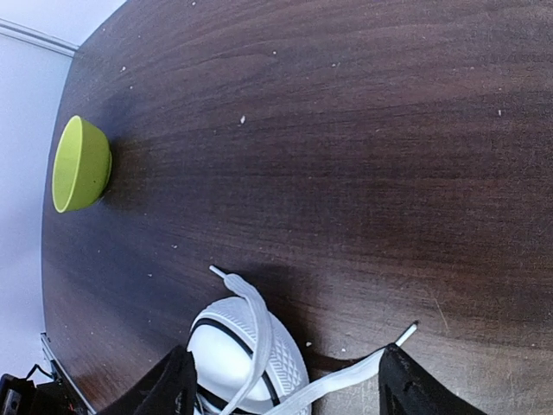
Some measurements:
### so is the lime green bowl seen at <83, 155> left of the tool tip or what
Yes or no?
Yes.

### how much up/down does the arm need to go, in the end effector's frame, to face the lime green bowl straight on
0.035 metres up.

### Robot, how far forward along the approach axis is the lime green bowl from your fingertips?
0.184 metres.

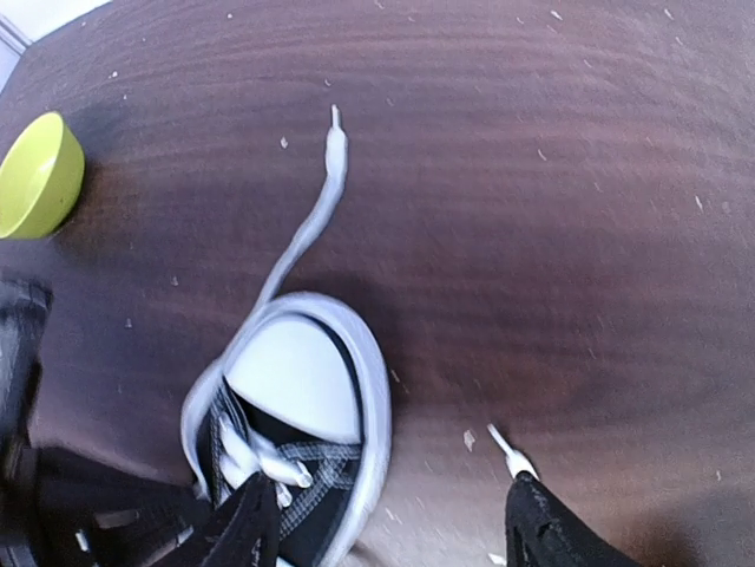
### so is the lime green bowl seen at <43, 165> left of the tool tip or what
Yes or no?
Yes.

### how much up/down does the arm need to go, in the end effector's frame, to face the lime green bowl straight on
0.078 metres up.

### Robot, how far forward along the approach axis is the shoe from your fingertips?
0.066 metres.

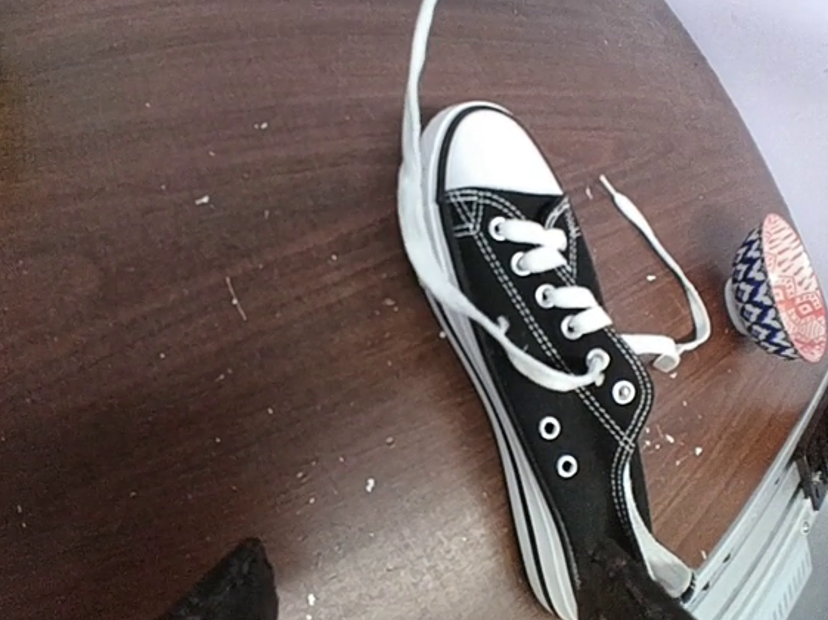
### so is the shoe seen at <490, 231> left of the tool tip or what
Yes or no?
No.

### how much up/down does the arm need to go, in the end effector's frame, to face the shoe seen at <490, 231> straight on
0.035 metres up.

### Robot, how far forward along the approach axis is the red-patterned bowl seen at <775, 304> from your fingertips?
0.190 metres.

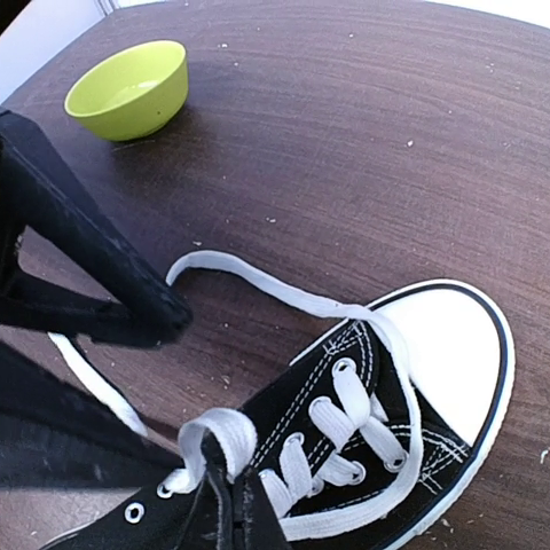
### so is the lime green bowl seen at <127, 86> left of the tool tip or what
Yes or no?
Yes.

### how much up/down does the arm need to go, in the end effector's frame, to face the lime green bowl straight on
0.116 metres up.

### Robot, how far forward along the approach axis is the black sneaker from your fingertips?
0.026 metres.

